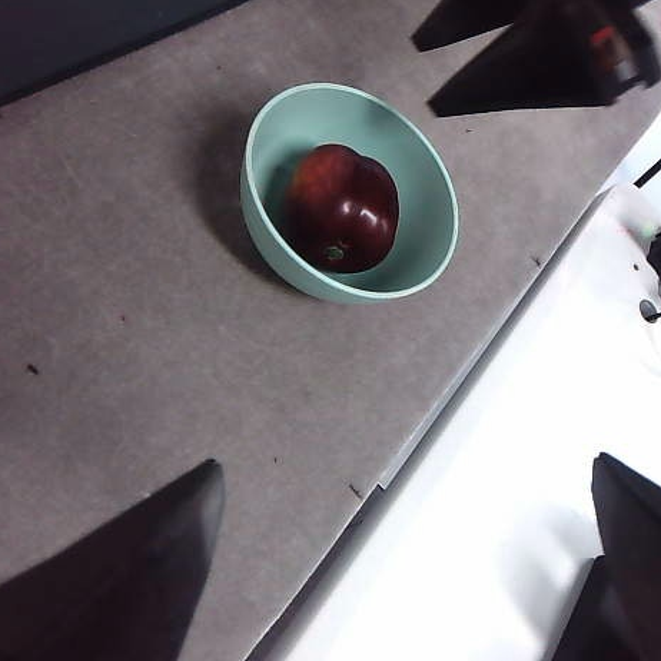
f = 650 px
> Is the plum located at (345, 208) within a radius of 10cm around the gripper fingertips? Answer in JSON.
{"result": false}
